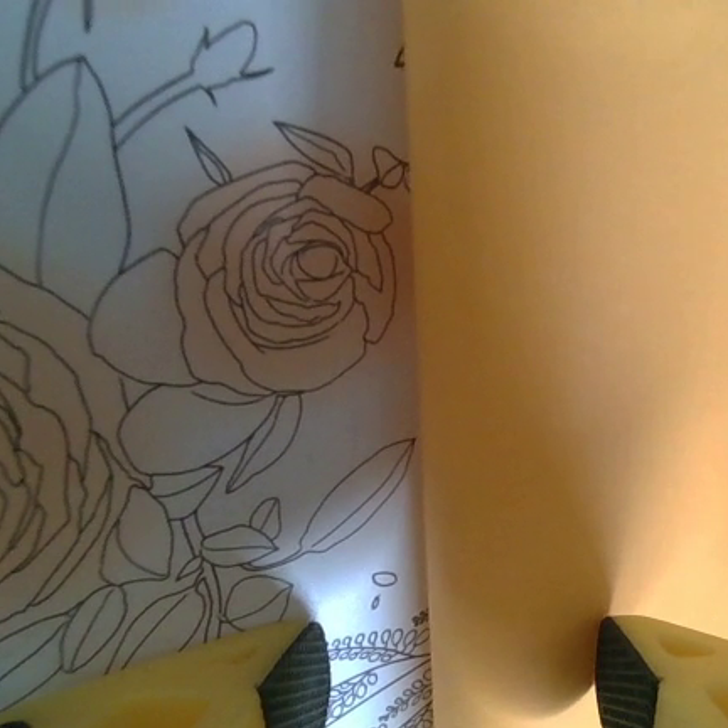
Question: Side of the paper located at <162, 454> with respect to the end effector: left or right?
Answer: left

